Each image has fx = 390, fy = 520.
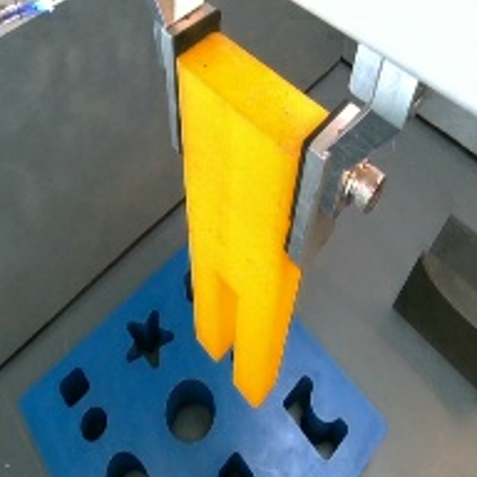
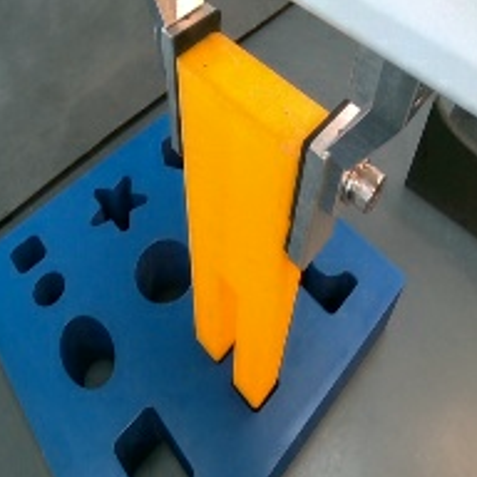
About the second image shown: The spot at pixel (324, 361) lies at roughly 24.0 centimetres from the camera.
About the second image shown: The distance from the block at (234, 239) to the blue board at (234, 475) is 10.8 centimetres.
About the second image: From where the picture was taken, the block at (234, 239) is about 15.8 centimetres away.
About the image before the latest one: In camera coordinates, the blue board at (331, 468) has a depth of 30.8 centimetres.
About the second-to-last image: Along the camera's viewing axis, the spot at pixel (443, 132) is 57.1 centimetres out.
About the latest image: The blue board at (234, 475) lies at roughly 20.7 centimetres from the camera.
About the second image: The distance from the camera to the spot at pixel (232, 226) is 15.5 centimetres.
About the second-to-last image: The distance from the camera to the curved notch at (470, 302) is 43.6 centimetres.
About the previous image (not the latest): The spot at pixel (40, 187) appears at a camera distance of 40.2 centimetres.
